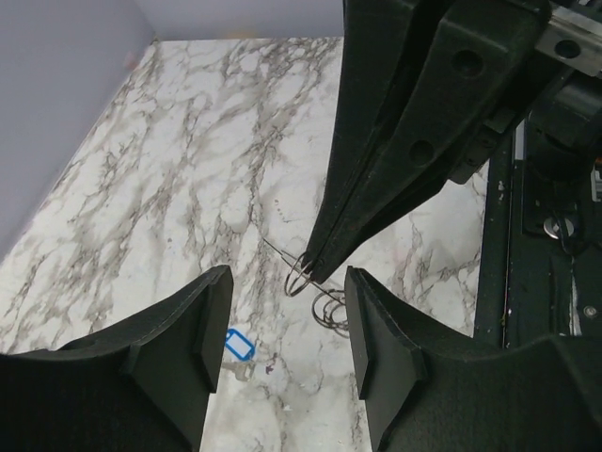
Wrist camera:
Estimate how far the blue-tagged key sits to the left or right of the gripper tips. Reply in plain English. Measured sideways from the fingers, the position of the blue-tagged key is 0.073 m to the left.
Checking: how far is the blue-tagged key from my camera right now? Reply in plain English. The blue-tagged key has a depth from the camera of 0.440 m.
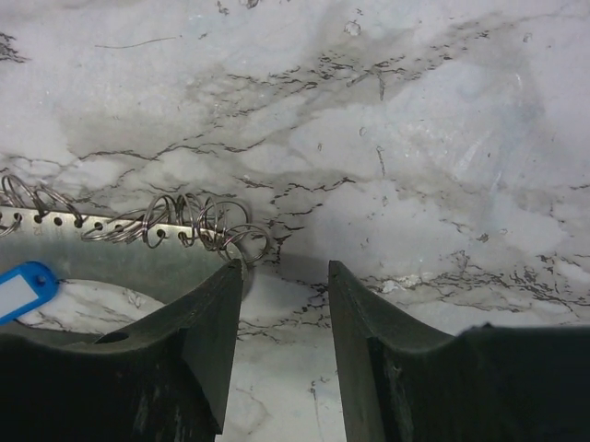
Estimate how far the blue-tagged key sits to the left or right of the gripper tips. Reply in plain English. Measured sideways from the fingers, the position of the blue-tagged key is 0.127 m to the left.
Checking: how far is the blue-tagged key from my camera right now? Reply in plain English. The blue-tagged key has a depth from the camera of 0.176 m.
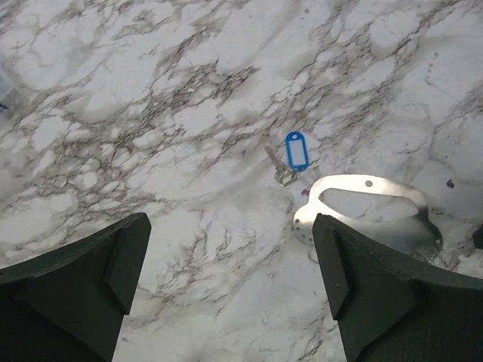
Estimate how far the metal plate at (411, 235) sits to the left or right of the gripper tips. Reply in plain English. Measured sideways from the fingers, the position of the metal plate at (411, 235) is 0.181 m to the right.
Checking: how far is the blue-tagged key from my camera right now? Reply in plain English. The blue-tagged key has a depth from the camera of 0.342 m.
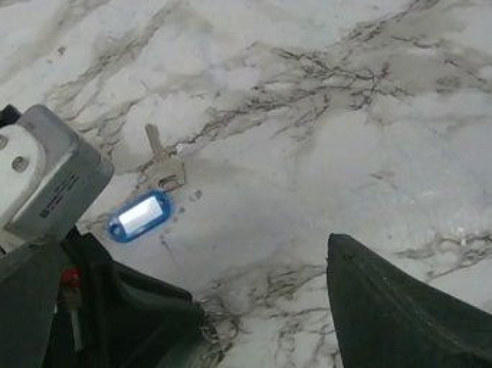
Estimate how far the silver key sits to the left or right of the gripper tips. Reply in plain English. Measured sideways from the fingers, the position of the silver key is 0.024 m to the left.
Checking: how far is the silver key from my camera right now? Reply in plain English. The silver key has a depth from the camera of 0.391 m.
